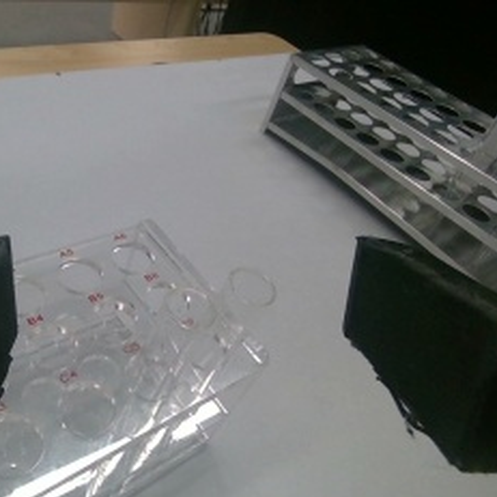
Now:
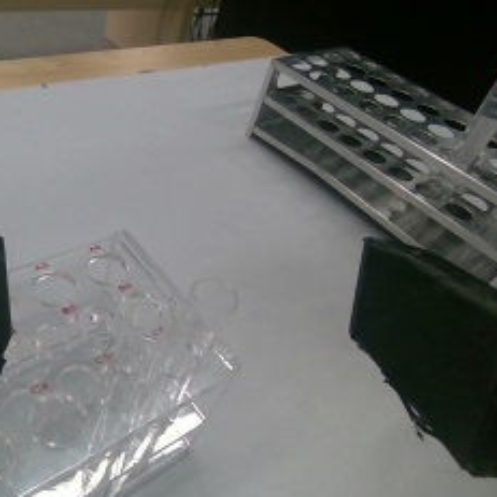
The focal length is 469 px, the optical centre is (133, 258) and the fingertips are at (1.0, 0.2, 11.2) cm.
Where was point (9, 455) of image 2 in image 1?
[31, 443]
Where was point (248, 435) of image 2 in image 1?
[267, 431]
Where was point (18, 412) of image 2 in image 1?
[42, 399]
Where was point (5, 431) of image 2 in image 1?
[30, 418]
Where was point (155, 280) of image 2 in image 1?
[182, 271]
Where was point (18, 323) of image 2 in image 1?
[43, 310]
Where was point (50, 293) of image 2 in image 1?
[75, 280]
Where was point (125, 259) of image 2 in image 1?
[150, 248]
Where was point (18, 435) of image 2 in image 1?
[43, 423]
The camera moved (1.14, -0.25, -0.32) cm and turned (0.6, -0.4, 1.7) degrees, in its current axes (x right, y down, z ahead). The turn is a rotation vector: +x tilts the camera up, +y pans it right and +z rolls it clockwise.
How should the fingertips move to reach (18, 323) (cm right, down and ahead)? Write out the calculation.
In image 1: (43, 310)
Lens distortion: small
With the camera's turn undone = (43, 310) rotated by (-0.6, 0.4, -1.7) degrees = (48, 318)
Parallax in x = 48 - 18 = 30 px
Pixels from centre = 48 - 133 = -85 px
Depth = (focal length * move right - pixels from centre * move ahead) / parallax = (469 * 1.14 - (-85) * (-0.32)) / 30 = (534.66 - 27.2) / 30 = 507.46 / 30 = 16.9 cm
Right of the camera = (x - centre x) * depth / focal length = (18 - 133) * 16.9 / 469 = -4.1 cm
Down from the camera = (y - centre y) * depth / focal length = (323 - 258) * 16.9 / 469 = 2.3 cm
Offset = (right, down, depth) - fingertips = (-4.1, 2.3, 16.9) - (1.0, 0.2, 11.2) = (-5.1, 2.1, 5.7) cm
Between the fingers? no
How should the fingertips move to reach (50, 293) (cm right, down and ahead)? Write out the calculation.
In image 1: (75, 280)
Lens distortion: small
With the camera's turn undone = (75, 280) rotated by (-0.6, 0.4, -1.7) degrees = (79, 287)
Parallax in x = 79 - 50 = 29 px
Pixels from centre = 79 - 133 = -54 px
Depth = (focal length * move right - pixels from centre * move ahead) / parallax = (469 * 1.14 - (-54) * (-0.32)) / 29 = (534.66 - 17.28) / 29 = 517.38 / 29 = 17.8 cm
Right of the camera = (x - centre x) * depth / focal length = (50 - 133) * 17.8 / 469 = -3.2 cm
Down from the camera = (y - centre y) * depth / focal length = (293 - 258) * 17.8 / 469 = 1.3 cm
Offset = (right, down, depth) - fingertips = (-3.2, 1.3, 17.8) - (1.0, 0.2, 11.2) = (-4.2, 1.1, 6.6) cm
Between the fingers? no
